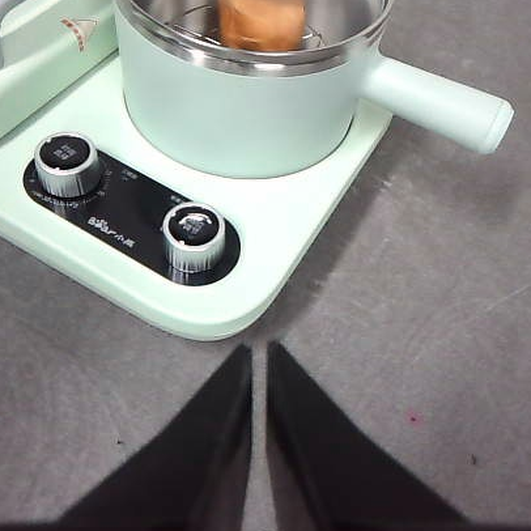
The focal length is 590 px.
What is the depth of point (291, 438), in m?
0.087
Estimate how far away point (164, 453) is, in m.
0.080
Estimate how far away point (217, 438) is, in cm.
8.3
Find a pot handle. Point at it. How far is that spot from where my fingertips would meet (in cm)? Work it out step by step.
Where the fingertips would meet: at (261, 363), depth ~ 12.3 cm
Pot handle: at (474, 118), depth ~ 31.7 cm
Forward = object depth - fingertip depth = 31.7 - 12.3 = 19.4 cm
Right of the fingertips ~ 11.6 cm
Down from the fingertips ~ -8.5 cm
Distance = sqrt(forward**2 + right**2 + down**2) = sqrt(19.4**2 + 11.6**2 + (-8.5)**2) = 24.1 cm
